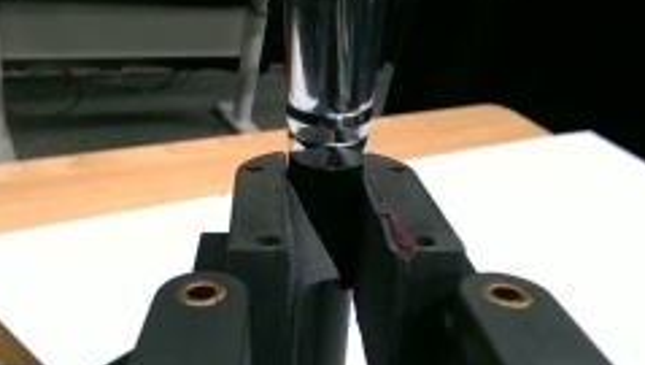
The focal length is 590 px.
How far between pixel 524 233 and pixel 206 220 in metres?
0.213

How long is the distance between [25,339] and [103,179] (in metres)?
0.156

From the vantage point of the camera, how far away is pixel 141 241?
30.9cm

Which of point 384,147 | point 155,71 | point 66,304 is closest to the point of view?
point 66,304

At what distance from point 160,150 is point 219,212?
0.109 m

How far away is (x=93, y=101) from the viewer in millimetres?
1892

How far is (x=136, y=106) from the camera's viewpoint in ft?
6.335

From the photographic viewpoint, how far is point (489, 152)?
0.500 m

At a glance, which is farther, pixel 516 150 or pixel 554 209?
pixel 516 150

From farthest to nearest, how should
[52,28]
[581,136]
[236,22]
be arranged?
[236,22] > [52,28] > [581,136]

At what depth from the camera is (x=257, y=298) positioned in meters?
0.076

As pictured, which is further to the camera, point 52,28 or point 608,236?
point 52,28

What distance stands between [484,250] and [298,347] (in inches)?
12.00

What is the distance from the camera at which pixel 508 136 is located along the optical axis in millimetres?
585

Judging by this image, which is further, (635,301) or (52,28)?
(52,28)

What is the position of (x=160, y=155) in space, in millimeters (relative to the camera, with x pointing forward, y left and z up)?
(422, 120, 20)

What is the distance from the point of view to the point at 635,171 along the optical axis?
537mm

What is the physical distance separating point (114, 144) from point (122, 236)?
149.5 cm

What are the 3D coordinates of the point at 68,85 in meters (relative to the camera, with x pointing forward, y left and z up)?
(1.941, 0.878, 0.336)

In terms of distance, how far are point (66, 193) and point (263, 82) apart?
204.4 cm

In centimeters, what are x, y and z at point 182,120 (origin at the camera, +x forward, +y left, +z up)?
(193.8, 47.6, 21.0)

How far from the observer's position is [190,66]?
2.149 meters

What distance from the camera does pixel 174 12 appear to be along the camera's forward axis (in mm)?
1646
